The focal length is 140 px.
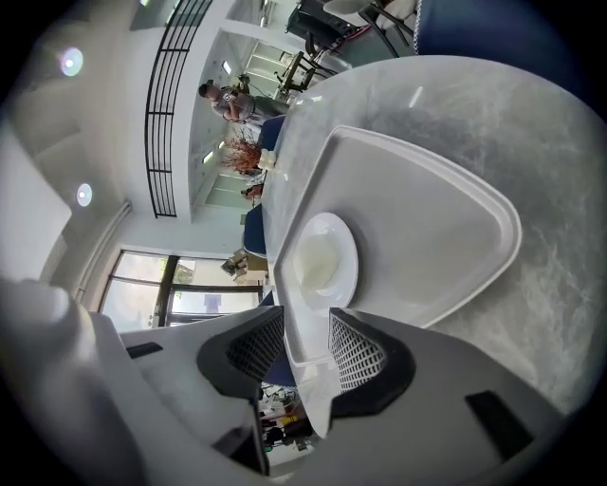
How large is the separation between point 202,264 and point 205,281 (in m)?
0.53

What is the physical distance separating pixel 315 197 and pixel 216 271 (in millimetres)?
4113

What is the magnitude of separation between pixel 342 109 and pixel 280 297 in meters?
0.44

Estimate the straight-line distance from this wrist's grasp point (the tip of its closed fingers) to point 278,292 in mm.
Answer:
266

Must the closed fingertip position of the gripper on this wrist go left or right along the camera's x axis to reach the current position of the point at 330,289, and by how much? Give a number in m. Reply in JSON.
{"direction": "right", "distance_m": 0.043}

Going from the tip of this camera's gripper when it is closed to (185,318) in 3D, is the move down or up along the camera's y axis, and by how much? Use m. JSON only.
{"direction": "down", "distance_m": 1.742}

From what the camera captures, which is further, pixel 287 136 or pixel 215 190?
pixel 215 190

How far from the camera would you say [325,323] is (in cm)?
20.2

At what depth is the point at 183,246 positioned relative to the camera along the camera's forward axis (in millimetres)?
3219

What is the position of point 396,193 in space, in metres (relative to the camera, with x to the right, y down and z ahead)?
(0.091, -0.043, 0.124)

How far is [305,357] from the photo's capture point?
0.23m

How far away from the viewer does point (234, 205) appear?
5.00 m

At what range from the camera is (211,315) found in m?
2.67

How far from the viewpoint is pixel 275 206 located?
1.807ft

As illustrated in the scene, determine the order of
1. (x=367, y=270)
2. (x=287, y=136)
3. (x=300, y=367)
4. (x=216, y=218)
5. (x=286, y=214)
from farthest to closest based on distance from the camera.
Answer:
(x=216, y=218)
(x=287, y=136)
(x=286, y=214)
(x=300, y=367)
(x=367, y=270)

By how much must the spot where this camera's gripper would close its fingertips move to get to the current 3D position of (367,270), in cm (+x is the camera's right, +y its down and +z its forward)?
(7.7, -1.6, 4.4)

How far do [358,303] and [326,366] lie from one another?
15.4cm

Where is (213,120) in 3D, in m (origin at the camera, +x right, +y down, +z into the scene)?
(-2.868, -3.683, 3.328)

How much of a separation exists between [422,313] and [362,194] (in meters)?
0.14

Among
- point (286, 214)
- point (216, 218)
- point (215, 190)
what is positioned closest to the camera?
point (286, 214)

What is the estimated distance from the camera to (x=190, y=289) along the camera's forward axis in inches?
110.93

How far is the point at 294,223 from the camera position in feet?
0.99

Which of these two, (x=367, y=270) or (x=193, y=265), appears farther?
(x=193, y=265)

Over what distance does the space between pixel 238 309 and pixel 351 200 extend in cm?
376.4

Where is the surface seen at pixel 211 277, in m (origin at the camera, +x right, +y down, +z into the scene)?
(-2.437, 1.067, 3.279)

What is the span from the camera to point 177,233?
131.48 inches

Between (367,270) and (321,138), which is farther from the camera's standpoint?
(321,138)
